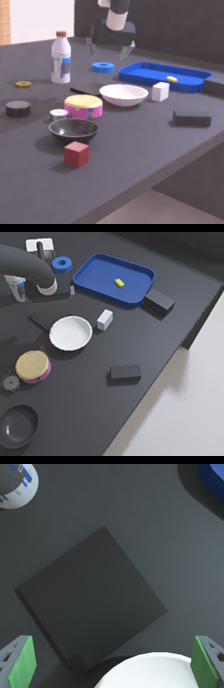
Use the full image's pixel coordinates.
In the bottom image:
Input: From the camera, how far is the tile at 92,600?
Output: About 0.216 m from the camera.
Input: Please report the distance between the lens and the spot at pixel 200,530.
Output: I'd estimate 0.229 m.
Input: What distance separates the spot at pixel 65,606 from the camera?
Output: Close to 0.217 m.
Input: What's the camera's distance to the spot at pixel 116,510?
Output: The camera is 0.236 m from the spot at pixel 116,510.
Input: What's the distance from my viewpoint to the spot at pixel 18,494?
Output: Somewhere near 0.224 m.
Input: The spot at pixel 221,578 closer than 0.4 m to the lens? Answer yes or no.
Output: Yes
